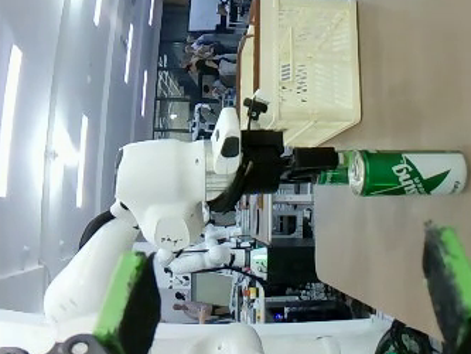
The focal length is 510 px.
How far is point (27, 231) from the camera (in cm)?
315.8
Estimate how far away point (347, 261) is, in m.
1.004
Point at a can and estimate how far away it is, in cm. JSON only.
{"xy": [391, 174], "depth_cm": 55.6}
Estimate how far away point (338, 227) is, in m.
1.072
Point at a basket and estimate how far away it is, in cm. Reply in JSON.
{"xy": [300, 47], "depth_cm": 95.7}
